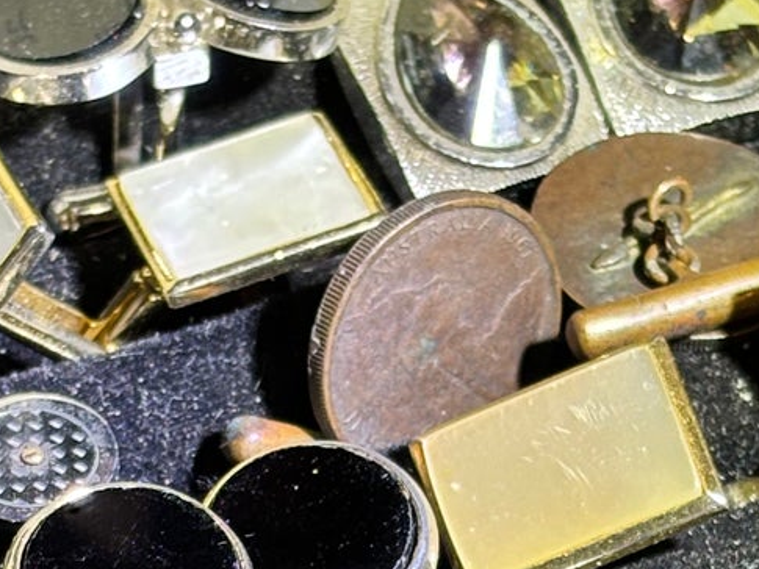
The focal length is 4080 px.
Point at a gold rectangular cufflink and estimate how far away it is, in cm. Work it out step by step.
Location: (568, 475)
Edges: (445, 532), (695, 415)
Span in pixels = sqrt((695 - 445)**2 + (532 - 415)**2) = 276 px
Physical span ~ 2.1 cm
Depth = focal length * physical span / span in pixels = 4080 * 2.1 / 276 = 31.0 cm
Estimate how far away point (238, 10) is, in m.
0.32
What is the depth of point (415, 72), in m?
0.33
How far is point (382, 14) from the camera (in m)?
0.33
